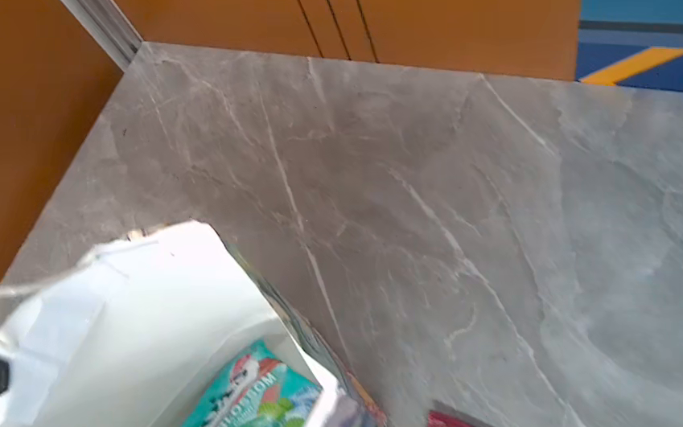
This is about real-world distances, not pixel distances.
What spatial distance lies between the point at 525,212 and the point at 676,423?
0.176 metres

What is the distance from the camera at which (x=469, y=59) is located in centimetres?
59.1

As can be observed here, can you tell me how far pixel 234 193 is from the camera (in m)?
0.624

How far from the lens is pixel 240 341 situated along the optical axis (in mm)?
472

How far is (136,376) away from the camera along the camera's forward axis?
0.398 metres

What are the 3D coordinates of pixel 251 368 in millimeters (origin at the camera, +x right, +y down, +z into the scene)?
(-81, 123, 467)

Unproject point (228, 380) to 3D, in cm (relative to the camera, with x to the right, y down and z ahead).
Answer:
(-10.1, 13.4, 46.9)

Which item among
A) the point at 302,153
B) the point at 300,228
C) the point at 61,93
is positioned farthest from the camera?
the point at 61,93

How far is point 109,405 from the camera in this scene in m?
0.384

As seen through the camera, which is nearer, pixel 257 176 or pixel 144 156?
pixel 257 176

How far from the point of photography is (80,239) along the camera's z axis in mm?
662

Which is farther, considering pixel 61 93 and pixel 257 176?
pixel 61 93

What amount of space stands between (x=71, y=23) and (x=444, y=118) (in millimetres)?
530

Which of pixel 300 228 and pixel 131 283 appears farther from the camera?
pixel 300 228

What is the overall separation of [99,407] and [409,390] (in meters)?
0.251

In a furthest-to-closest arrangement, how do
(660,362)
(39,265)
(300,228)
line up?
(39,265) > (300,228) > (660,362)

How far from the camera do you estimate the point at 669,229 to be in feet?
1.594

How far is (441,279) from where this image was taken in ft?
1.693

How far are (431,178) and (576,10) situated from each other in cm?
18.4

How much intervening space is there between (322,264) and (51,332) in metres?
0.291

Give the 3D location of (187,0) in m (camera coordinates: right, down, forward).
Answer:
(-0.205, -0.263, 0.670)

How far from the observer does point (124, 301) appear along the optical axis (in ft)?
1.121

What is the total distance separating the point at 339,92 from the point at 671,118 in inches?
12.40
